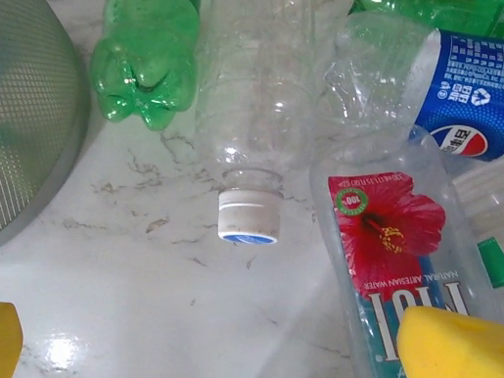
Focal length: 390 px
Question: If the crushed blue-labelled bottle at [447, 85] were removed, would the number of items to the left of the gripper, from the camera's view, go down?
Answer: No.

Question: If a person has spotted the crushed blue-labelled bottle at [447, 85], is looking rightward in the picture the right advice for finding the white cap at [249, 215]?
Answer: No.

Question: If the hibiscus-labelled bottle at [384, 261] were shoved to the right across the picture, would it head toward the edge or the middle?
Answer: The edge.

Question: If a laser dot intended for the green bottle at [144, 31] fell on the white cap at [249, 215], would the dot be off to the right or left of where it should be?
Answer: Right.

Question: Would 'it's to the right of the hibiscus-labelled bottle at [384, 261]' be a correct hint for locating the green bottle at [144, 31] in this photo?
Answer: No.

